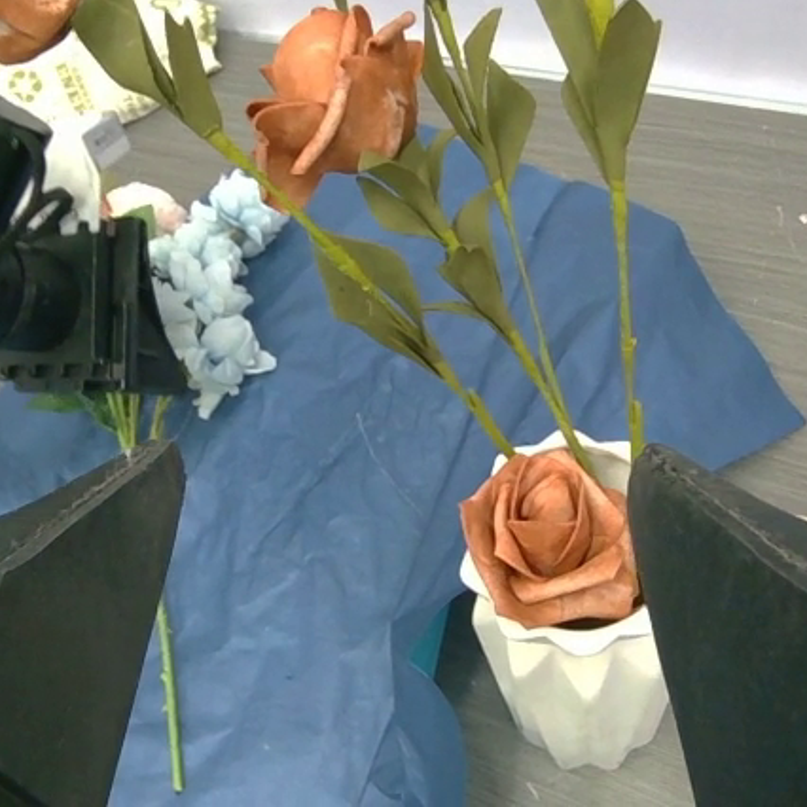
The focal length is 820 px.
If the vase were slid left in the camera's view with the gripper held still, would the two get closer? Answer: Yes.
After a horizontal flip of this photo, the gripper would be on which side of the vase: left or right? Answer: Right.
